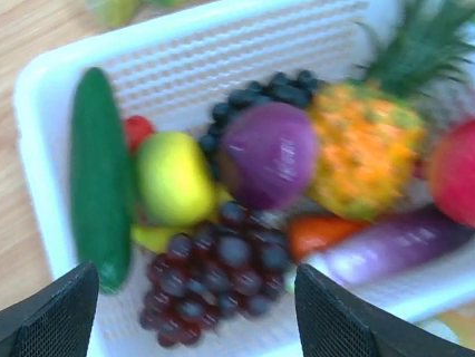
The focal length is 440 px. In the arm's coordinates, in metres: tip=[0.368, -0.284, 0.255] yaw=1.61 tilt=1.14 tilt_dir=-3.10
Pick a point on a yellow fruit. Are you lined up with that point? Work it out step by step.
Yellow fruit: at (177, 189)
Where the gripper would land if lowered vertically: (198, 310)
Offset right in the image ~ -0.016 m
Offset up in the image ~ 0.083 m
Image right, in the arm's axes = (cos(yaw), sin(yaw)) = (cos(1.61), sin(1.61)) = (-0.039, 0.999)
Image up, in the arm's axes = (-sin(yaw), cos(yaw)) = (-0.999, -0.039)
Move = offset right * image right + offset up * image up = -0.016 * (-0.039, 0.999) + 0.083 * (-0.999, -0.039) = (-0.082, -0.019) m
Goal = tip + move = (0.368, -0.284) + (-0.082, -0.019) = (0.286, -0.303) m
Distance to move = sqrt((-0.082)**2 + (-0.019)**2) = 0.084 m
Lined up (within 0.02 m)? 0.084 >= 0.02, so no
